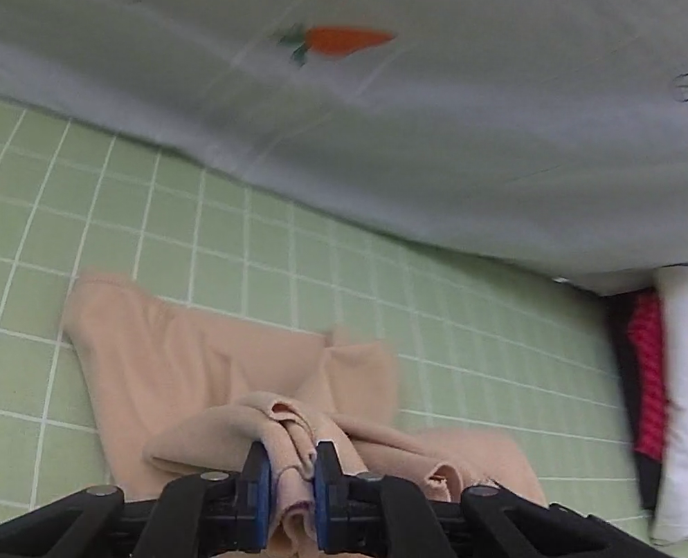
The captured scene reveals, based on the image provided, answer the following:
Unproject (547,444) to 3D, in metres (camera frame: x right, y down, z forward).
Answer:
(0.188, 0.146, 0.424)

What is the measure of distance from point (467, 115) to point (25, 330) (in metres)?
0.334

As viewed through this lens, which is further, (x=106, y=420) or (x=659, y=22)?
(x=659, y=22)

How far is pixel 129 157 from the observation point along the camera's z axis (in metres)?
0.334

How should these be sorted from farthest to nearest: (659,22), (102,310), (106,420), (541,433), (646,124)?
1. (541,433)
2. (646,124)
3. (659,22)
4. (102,310)
5. (106,420)

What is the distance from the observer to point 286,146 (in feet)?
1.309

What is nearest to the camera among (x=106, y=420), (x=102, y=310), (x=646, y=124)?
(x=106, y=420)

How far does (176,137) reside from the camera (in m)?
0.364

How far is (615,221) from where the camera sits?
0.479 metres

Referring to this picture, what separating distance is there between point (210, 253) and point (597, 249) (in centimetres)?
42.1

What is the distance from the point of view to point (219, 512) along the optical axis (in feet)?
0.279

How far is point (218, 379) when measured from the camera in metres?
0.269

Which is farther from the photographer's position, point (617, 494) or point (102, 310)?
point (617, 494)

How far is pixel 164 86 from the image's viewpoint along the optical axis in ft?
1.130

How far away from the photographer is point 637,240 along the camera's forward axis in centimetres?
50.7

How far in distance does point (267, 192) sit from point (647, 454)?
1.658ft

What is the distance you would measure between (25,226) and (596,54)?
0.401 metres

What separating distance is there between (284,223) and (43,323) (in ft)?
0.645

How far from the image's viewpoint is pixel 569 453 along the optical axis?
0.436 metres

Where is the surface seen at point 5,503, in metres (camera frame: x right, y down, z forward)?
(-0.151, 0.100, 0.177)

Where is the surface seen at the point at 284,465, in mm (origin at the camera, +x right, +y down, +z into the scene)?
(-14, 45, 117)

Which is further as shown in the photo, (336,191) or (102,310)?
(336,191)

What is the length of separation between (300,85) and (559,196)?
0.856 ft
